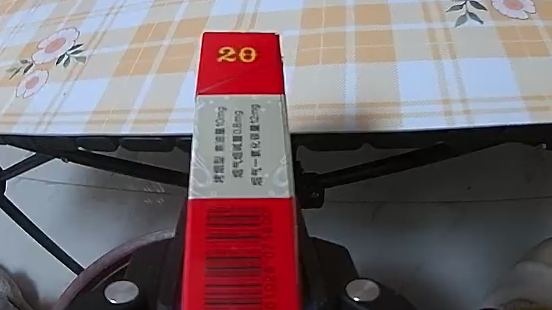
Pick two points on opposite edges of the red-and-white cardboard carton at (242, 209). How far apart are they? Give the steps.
Physical size ≈ 2.4 cm
Edge pixels: (185, 209), (297, 209)
Size in pixels = 297 - 185 = 112 px
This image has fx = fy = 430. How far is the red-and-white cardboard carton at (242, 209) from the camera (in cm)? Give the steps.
Distance = focal length * physical size / size in pixels = 430 * 2.4 / 112 = 9.2 cm
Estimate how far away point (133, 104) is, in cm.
21.8
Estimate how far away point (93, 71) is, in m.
0.250
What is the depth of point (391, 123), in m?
0.168
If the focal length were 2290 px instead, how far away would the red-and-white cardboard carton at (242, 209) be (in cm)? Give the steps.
Distance = focal length * physical size / size in pixels = 2290 * 2.4 / 112 = 49.1 cm
